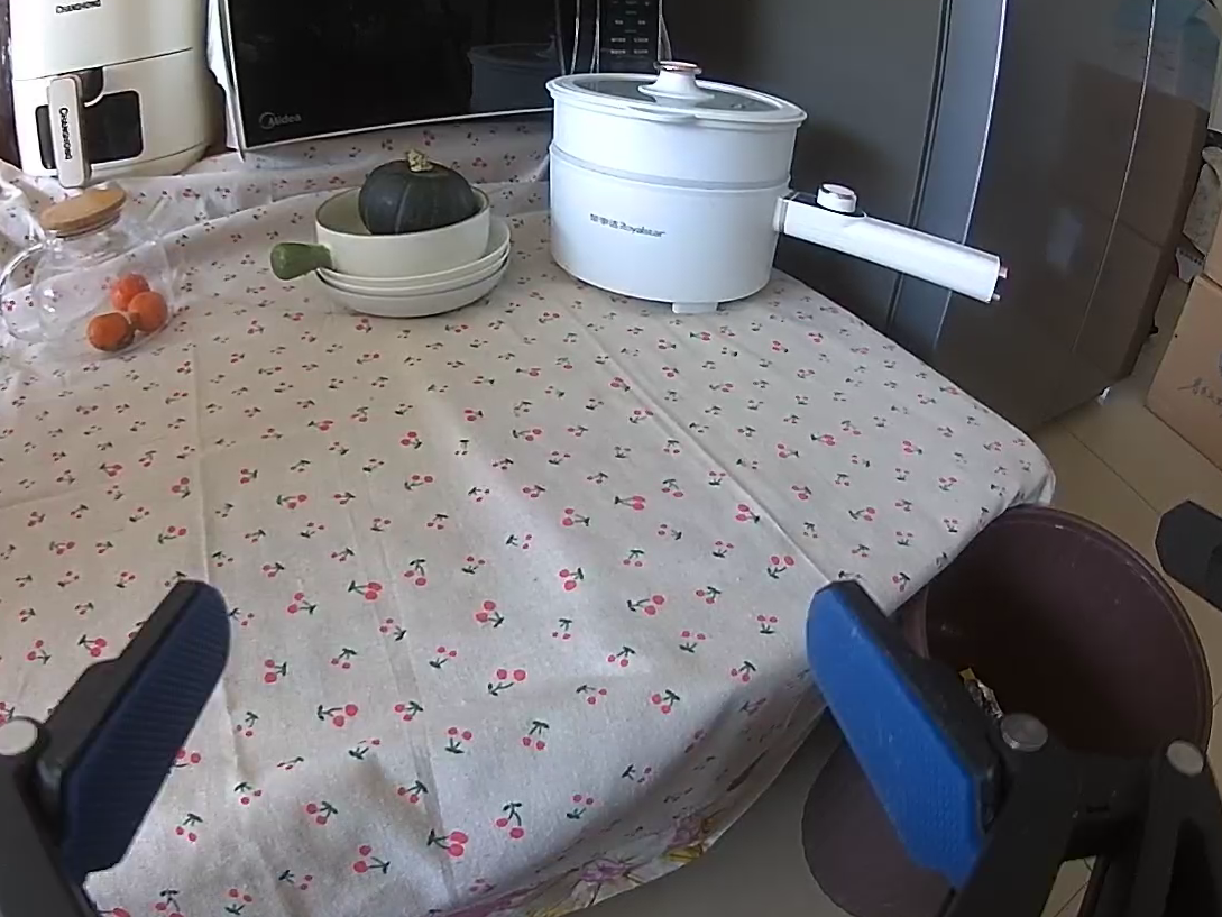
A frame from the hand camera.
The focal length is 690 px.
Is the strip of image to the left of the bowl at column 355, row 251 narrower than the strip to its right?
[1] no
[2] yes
2
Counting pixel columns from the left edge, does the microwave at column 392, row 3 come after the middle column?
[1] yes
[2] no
2
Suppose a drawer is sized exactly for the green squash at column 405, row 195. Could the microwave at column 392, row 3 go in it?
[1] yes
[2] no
2
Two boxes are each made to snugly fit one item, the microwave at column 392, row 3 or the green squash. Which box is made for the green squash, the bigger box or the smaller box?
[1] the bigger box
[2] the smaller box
2
